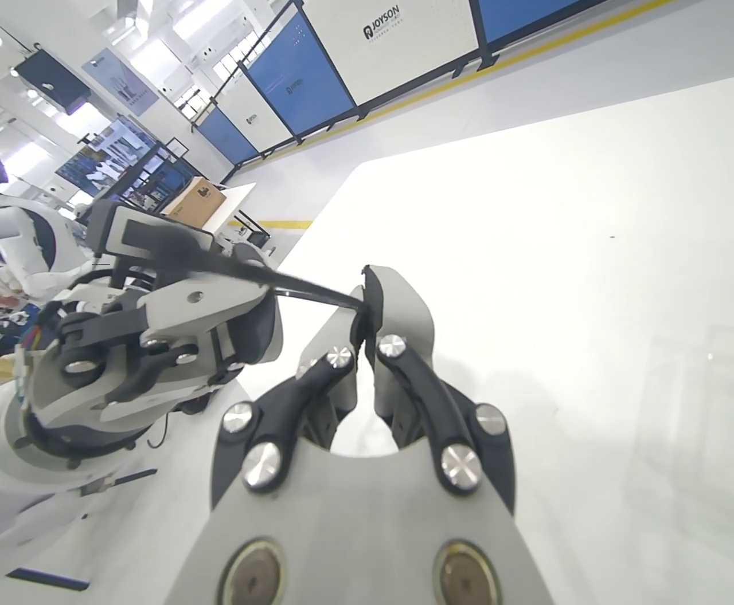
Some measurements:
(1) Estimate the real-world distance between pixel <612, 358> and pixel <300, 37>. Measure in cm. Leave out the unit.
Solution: 379
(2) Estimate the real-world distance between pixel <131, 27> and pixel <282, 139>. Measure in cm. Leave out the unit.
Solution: 261
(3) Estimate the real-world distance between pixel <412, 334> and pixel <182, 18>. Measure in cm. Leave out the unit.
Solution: 657
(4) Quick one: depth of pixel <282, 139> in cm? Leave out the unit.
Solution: 411
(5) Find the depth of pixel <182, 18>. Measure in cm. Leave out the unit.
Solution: 399
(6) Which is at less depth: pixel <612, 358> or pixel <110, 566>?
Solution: pixel <612, 358>
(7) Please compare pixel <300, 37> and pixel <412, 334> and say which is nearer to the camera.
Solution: pixel <412, 334>
